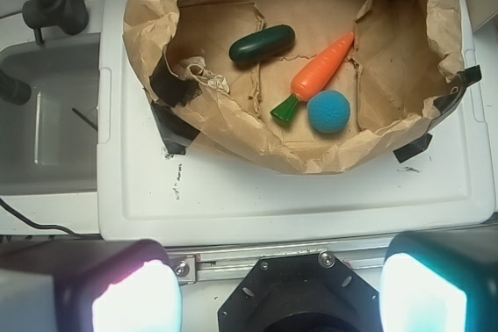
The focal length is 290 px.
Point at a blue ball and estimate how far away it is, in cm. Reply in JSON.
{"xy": [328, 111], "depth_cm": 26.7}
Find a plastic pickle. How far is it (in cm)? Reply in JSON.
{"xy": [261, 43], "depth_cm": 28.1}
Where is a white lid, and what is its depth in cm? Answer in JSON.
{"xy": [290, 198], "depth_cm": 29.3}
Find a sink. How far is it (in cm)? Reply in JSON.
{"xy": [44, 118], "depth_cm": 30.8}
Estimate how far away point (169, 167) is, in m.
0.295
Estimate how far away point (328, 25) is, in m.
0.309
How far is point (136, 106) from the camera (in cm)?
30.0
